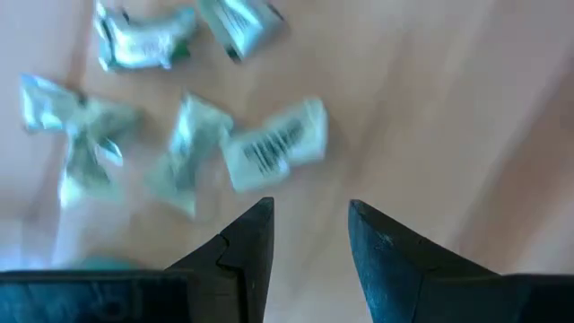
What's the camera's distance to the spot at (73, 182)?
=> around 0.13m
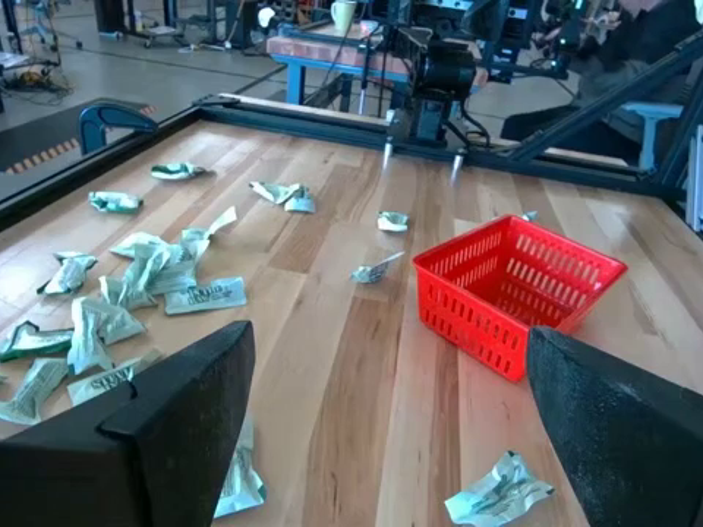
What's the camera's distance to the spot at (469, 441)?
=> around 0.29m
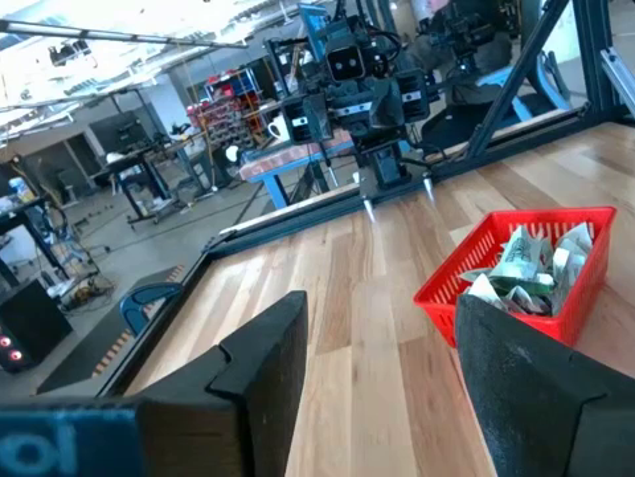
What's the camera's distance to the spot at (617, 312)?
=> around 0.31m
